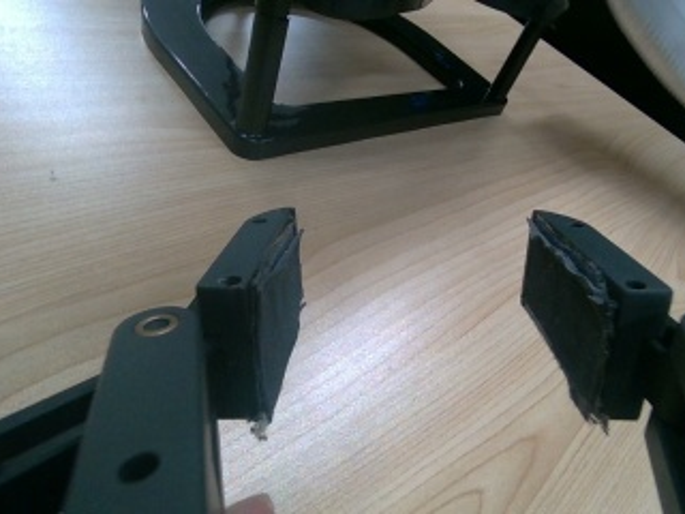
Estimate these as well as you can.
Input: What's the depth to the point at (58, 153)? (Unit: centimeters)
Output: Its depth is about 22.5 centimeters.
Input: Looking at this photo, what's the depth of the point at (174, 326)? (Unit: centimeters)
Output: The camera is 7.6 centimeters from the point at (174, 326).
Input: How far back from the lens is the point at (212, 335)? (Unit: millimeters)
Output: Maybe 80 millimeters.
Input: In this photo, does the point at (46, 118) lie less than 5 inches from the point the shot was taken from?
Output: No
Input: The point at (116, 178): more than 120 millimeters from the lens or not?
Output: Yes
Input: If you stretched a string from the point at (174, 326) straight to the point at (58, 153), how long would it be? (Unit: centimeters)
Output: That's roughly 19.0 centimeters.
